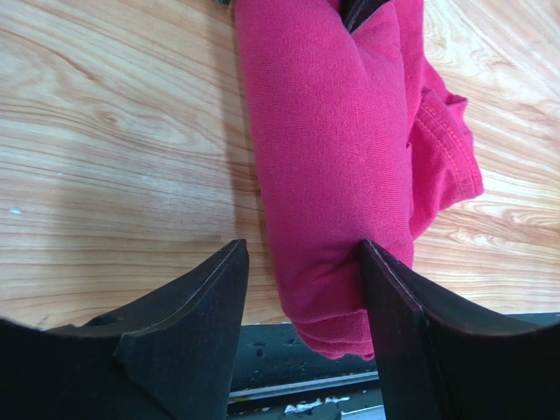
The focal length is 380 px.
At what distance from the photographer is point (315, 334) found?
0.497ft

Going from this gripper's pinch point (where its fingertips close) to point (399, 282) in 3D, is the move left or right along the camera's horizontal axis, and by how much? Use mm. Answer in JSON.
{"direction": "right", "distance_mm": 21}

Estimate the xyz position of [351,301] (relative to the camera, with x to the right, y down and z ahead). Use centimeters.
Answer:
(2.8, 3.5, 14.3)

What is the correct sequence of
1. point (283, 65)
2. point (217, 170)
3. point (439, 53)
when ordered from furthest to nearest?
point (439, 53)
point (217, 170)
point (283, 65)

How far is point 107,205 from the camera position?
0.137m

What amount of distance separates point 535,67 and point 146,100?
0.992 feet

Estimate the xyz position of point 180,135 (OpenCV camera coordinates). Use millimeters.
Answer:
(-38, -29, 148)

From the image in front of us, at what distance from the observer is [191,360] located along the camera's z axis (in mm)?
81

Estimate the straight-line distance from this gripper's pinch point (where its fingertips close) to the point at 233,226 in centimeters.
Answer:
3.4

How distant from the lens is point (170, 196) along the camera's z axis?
14.8 centimetres

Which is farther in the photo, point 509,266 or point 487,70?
point 509,266

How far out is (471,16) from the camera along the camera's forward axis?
0.783ft

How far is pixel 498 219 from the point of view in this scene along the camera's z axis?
0.874 ft

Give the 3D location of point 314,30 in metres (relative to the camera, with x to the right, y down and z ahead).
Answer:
(0.013, -0.065, 0.135)

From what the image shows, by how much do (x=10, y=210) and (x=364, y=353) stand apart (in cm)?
13.7

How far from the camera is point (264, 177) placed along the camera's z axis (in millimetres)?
147

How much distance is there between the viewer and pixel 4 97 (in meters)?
0.121

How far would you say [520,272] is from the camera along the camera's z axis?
0.288 meters

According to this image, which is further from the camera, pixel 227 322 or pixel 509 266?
pixel 509 266

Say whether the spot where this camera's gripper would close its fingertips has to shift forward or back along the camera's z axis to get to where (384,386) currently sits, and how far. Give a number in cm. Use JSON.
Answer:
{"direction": "back", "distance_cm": 3.6}

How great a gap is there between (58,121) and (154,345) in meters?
0.098

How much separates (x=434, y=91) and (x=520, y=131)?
141 millimetres

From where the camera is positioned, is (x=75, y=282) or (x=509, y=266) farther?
(x=509, y=266)

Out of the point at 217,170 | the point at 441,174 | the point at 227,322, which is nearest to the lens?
the point at 227,322

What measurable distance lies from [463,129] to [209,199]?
13.8cm

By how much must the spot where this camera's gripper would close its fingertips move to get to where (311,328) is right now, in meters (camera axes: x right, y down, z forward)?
(0.002, 0.031, 0.002)

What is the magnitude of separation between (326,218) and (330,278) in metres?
0.023
